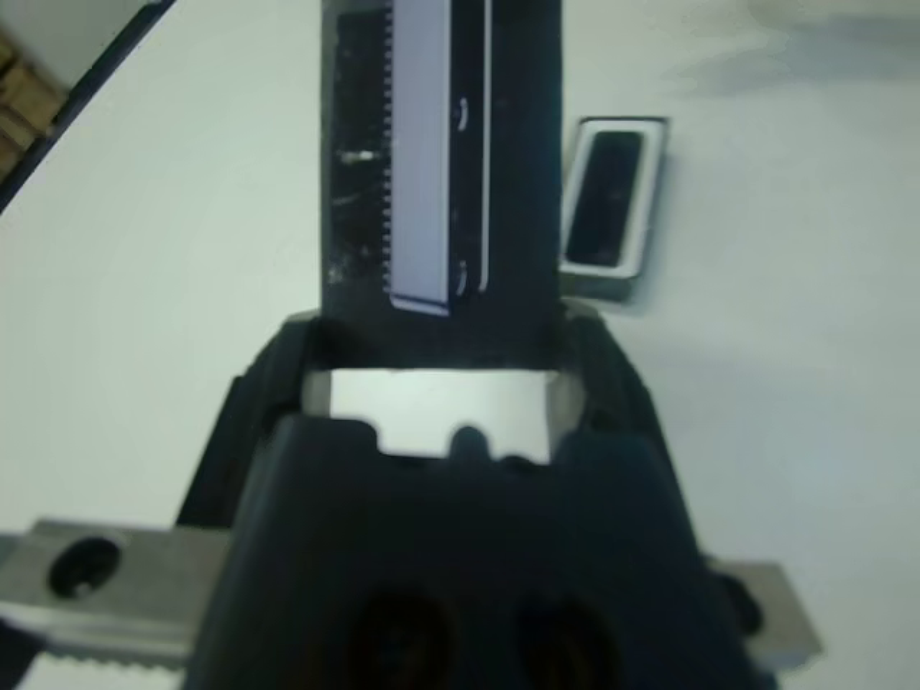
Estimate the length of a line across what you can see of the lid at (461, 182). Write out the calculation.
True size: about 5.5 cm
Endpoints: (322, 181), (559, 184)
Size in the image = sqrt((559 - 322)^2 + (184 - 181)^2) = 237 px
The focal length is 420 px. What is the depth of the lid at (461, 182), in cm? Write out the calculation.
Distance = focal length * true size / size in the image = 420 * 5.5 / 237 = 9.7 cm
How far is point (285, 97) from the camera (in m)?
0.383
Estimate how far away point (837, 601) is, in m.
0.147
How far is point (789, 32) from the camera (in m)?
0.259
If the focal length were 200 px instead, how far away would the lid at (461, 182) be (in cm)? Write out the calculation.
Distance = focal length * true size / size in the image = 200 * 5.5 / 237 = 4.6 cm
